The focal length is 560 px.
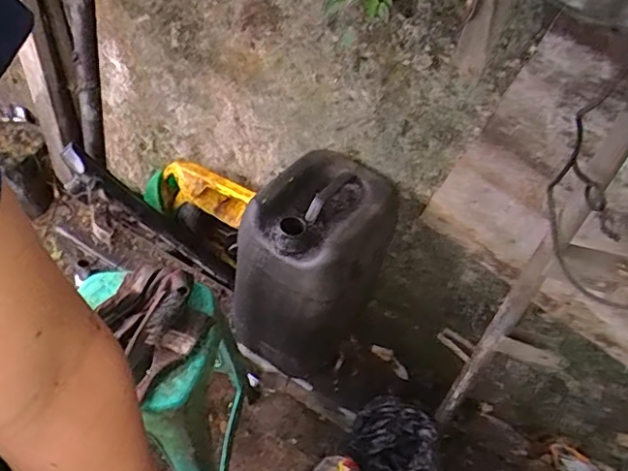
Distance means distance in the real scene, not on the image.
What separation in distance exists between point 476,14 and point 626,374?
0.757 meters

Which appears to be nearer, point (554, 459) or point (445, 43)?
point (445, 43)

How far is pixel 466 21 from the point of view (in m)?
0.749

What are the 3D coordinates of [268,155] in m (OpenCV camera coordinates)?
(-0.096, -0.171, 1.206)

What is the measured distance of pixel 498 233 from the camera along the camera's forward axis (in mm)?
1012

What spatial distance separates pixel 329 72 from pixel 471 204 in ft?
1.149

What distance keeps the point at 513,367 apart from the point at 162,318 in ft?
2.478

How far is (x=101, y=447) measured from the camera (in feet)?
1.107

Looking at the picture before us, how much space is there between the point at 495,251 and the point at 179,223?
74.5cm

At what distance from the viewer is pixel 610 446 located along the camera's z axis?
1.170m

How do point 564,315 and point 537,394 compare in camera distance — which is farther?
point 537,394

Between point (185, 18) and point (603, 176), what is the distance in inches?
32.18

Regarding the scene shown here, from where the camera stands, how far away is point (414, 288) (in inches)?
49.31

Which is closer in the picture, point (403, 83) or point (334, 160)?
point (403, 83)

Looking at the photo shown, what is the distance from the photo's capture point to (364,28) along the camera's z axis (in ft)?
3.023

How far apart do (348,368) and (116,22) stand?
926 millimetres

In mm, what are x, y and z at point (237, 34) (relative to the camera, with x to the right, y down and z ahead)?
(-145, -382, 1071)

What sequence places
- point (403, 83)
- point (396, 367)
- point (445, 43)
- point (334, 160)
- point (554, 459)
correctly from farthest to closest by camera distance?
point (396, 367), point (554, 459), point (334, 160), point (403, 83), point (445, 43)

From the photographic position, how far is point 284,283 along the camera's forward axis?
0.992 m

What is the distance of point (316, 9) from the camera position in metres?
0.940

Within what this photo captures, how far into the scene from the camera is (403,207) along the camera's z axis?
1.119 m

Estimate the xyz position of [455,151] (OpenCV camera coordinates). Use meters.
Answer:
(0.242, -0.144, 0.966)

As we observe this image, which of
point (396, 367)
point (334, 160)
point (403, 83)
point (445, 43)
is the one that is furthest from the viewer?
point (396, 367)
